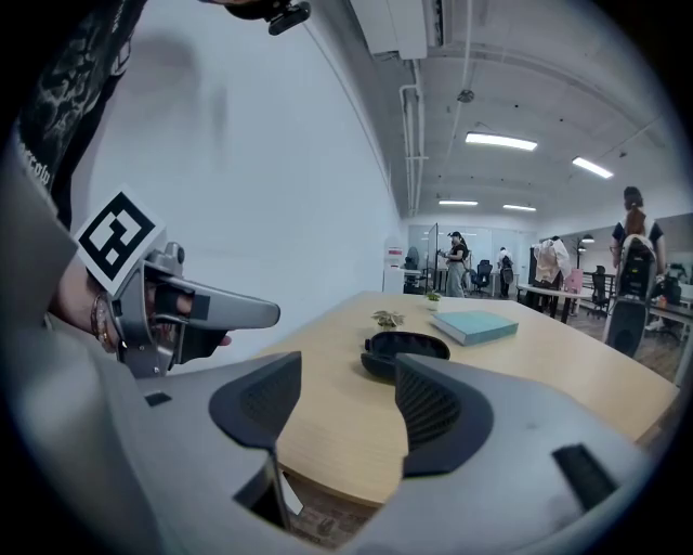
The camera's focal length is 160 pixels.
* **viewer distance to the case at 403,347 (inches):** 13.4
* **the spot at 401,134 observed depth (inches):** 99.2
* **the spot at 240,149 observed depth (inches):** 11.8
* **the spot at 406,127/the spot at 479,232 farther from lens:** spot at 479,232
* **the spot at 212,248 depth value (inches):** 11.0
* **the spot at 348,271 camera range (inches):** 40.0
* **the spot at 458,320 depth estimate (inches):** 17.5
